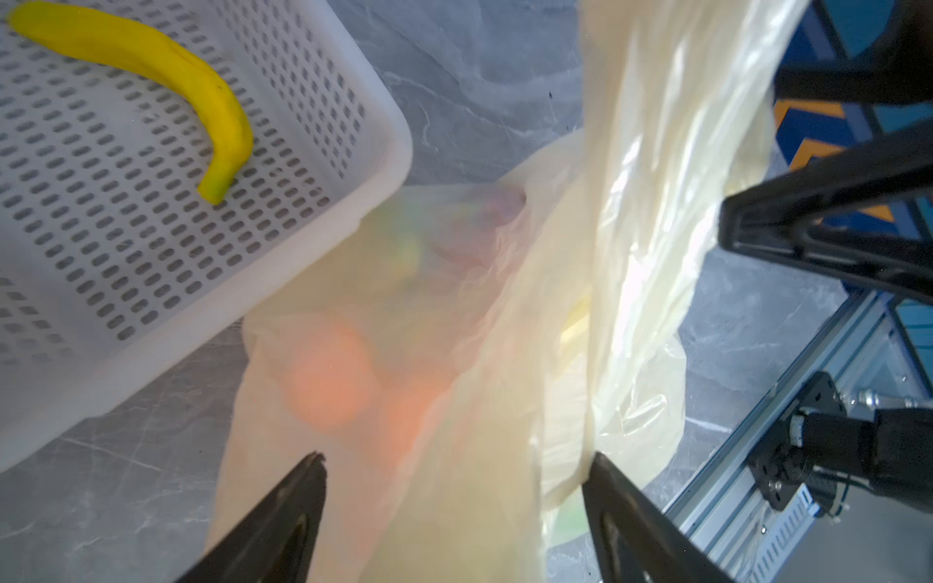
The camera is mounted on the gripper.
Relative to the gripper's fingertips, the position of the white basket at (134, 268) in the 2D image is higher.
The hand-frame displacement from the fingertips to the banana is 239 mm to the left, 129 mm up and 202 mm forward.
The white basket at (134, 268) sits 274 mm from the gripper's fingertips.
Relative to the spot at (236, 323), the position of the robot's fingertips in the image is lower.
